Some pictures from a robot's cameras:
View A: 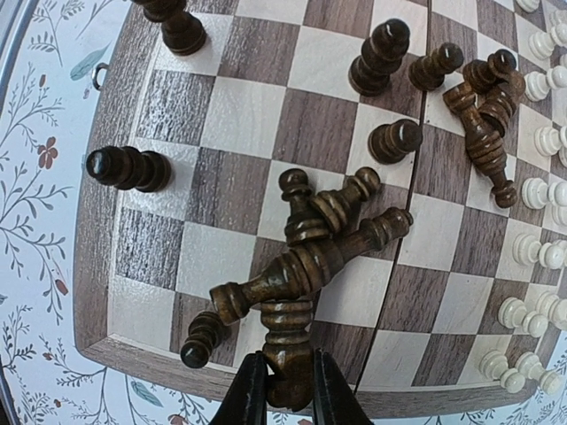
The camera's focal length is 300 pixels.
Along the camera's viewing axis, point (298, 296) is 9.2 cm out.
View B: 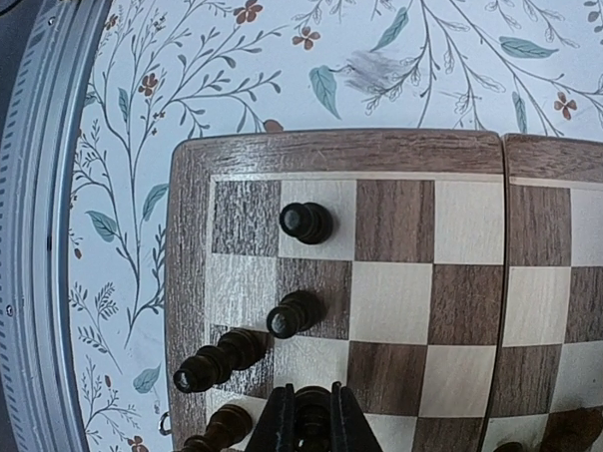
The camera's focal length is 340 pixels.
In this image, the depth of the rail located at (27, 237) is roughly 21.4 cm.
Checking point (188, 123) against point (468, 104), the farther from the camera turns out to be point (188, 123).
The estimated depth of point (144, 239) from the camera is 18.0 cm.
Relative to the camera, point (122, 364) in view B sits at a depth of 18.1 cm.
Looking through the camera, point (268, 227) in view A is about 11.8 cm away.
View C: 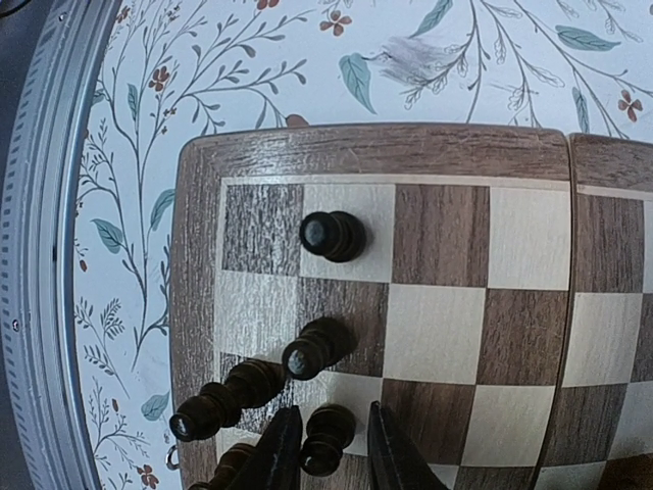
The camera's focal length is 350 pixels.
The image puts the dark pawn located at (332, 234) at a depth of 8.4 cm.
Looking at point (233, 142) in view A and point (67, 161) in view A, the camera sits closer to point (233, 142) in view A.
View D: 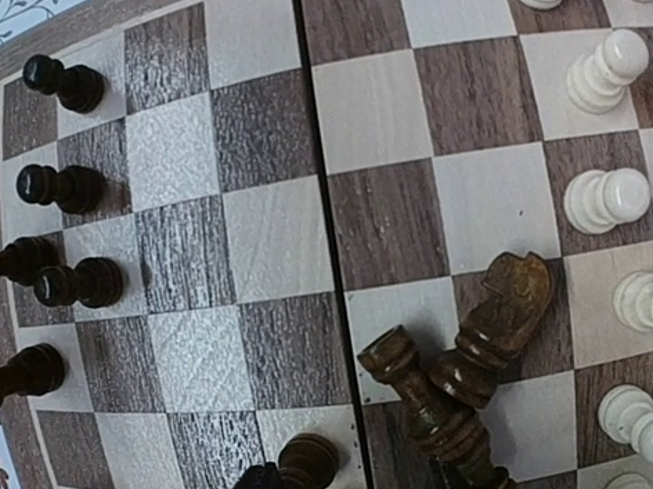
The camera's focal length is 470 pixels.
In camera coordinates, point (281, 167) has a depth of 12.4 cm.
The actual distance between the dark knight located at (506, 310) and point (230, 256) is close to 7.3 cm.
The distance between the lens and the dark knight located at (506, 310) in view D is 10.1 cm.
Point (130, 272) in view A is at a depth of 11.8 cm.
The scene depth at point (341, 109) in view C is 13.8 cm.
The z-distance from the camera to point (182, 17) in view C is 16.8 cm.
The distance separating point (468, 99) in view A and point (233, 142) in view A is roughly 9.8 cm.
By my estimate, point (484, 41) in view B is 14.0 cm from the camera.
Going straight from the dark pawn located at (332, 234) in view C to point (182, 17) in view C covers 18.1 cm.
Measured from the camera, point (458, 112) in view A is 11.2 cm away.
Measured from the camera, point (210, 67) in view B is 17.8 cm away.
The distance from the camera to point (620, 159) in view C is 8.5 cm.
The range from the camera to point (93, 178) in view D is 13.4 cm.
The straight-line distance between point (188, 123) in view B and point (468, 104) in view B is 14.7 cm.
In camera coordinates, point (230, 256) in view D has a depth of 12.7 cm.
